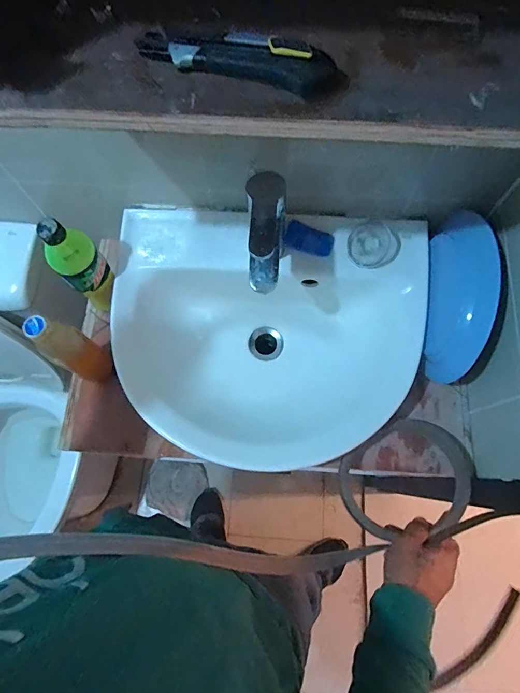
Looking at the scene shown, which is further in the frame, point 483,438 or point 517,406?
point 483,438

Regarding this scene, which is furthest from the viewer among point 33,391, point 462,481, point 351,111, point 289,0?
point 33,391

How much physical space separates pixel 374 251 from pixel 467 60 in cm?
31.2

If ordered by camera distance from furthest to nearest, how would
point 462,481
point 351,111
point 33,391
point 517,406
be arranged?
1. point 33,391
2. point 462,481
3. point 517,406
4. point 351,111

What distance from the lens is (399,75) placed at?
0.981 ft

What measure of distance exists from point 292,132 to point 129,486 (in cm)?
123.0

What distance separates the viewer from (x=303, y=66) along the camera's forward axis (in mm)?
284

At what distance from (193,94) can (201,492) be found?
3.898 ft

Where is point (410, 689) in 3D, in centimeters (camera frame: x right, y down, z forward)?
(14.4, 32.6, 37.6)

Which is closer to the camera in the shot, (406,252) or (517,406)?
(517,406)

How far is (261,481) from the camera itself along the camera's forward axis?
4.260 ft

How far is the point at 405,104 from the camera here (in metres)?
0.29

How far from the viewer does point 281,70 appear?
290 millimetres

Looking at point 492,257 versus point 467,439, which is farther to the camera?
point 467,439

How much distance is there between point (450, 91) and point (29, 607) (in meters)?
0.47

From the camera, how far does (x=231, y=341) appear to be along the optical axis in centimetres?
70.1

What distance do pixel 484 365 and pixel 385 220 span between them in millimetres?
263

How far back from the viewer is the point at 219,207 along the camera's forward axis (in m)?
0.63

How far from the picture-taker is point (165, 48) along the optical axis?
0.30m

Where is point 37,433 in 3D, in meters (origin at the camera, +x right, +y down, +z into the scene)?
(-0.660, 0.257, 1.171)

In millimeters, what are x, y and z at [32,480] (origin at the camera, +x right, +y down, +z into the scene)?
(-672, 395, 1168)

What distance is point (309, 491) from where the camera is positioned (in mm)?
1275

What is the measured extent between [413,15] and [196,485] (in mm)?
1251
